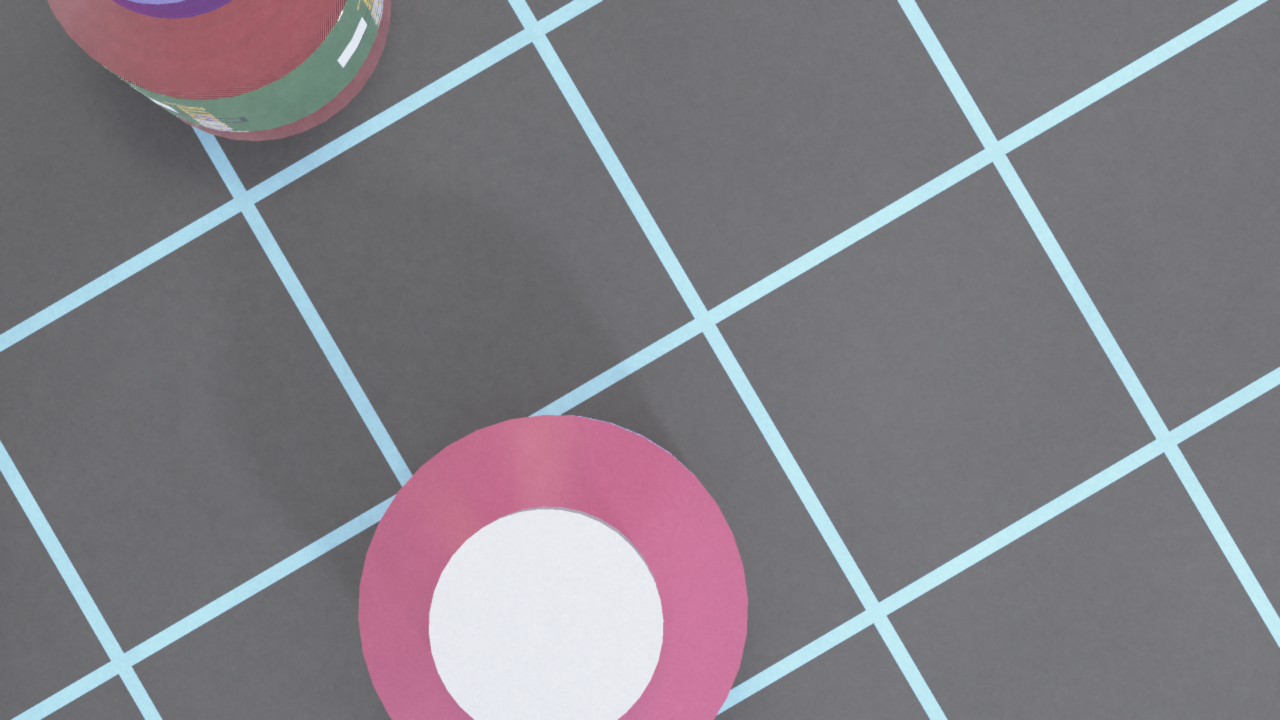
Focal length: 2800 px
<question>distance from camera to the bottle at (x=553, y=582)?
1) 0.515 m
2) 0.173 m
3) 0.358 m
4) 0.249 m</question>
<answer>3</answer>
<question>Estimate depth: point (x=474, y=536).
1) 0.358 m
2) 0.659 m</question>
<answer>1</answer>
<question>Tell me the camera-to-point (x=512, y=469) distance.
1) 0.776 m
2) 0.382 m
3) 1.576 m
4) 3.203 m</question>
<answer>2</answer>
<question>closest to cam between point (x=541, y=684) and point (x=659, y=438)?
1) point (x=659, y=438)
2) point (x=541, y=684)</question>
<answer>2</answer>
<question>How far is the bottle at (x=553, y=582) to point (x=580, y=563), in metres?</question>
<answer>0.004 m</answer>
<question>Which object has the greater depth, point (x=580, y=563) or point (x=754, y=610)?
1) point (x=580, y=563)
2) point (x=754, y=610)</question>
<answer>2</answer>
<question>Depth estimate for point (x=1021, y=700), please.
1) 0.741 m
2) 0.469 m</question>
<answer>2</answer>
